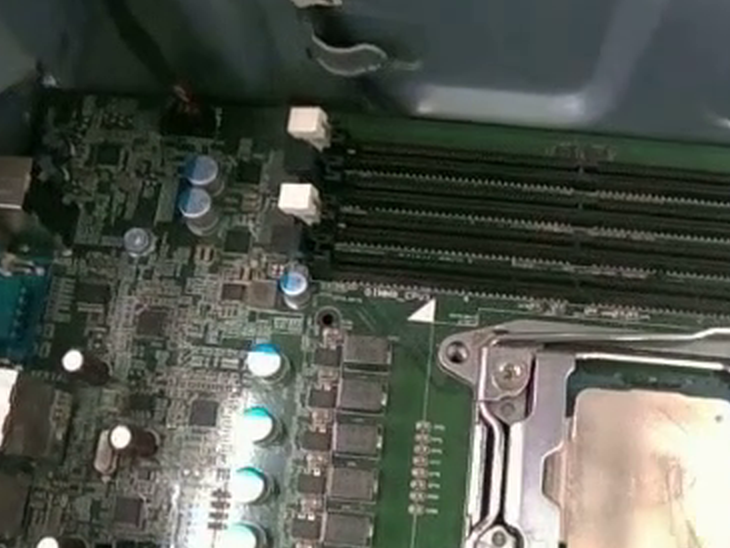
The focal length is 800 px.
(1) How far from the camera would you say the cpu at (651, 487) is? Tell me briefly.
Solution: Close to 169 millimeters.
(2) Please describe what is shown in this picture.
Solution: The picture shows a computer motherboard inside a dark case, with long memory slots at the top right, a processor in a metal socket frame at the lower right, and many capacitors and small components on the left.
(3) Depth of the board at (163, 367) from the viewer? Tell me briefly.
Solution: Around 194 millimeters.
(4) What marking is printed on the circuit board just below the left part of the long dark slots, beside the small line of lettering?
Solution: A white triangle
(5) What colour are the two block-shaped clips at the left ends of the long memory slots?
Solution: The two clips are white.
